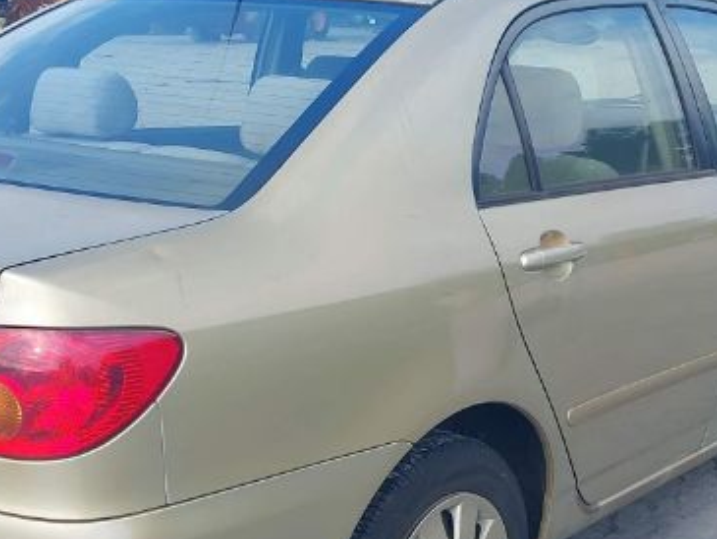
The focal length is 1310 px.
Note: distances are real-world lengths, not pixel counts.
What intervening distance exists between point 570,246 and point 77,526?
1.41m

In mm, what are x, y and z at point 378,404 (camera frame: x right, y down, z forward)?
(38, 263, 2552)

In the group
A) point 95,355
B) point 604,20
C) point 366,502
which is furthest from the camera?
point 604,20

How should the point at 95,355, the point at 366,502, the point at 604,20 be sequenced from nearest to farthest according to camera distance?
the point at 95,355 → the point at 366,502 → the point at 604,20

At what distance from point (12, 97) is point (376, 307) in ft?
4.08

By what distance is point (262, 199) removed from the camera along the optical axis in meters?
2.51

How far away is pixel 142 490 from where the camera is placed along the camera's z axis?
217cm

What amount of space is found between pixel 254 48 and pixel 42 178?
0.67m

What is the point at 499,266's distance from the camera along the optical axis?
2.85m

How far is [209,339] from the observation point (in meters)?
2.24

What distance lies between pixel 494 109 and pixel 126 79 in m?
0.90

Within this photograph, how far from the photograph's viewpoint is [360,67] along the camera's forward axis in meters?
2.86

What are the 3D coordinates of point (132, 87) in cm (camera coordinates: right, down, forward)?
(-54, -43, 320)

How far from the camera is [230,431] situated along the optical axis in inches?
89.7

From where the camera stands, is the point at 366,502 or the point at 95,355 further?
the point at 366,502

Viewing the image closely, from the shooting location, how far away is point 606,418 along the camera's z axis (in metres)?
3.28

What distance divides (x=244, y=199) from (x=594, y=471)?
1305 millimetres

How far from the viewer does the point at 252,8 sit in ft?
10.8

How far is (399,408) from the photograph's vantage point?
2.60 m

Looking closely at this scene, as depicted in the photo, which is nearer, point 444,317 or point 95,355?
point 95,355

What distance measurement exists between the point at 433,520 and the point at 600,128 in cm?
116

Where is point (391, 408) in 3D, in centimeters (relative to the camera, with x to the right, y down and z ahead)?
(7, 27, 258)
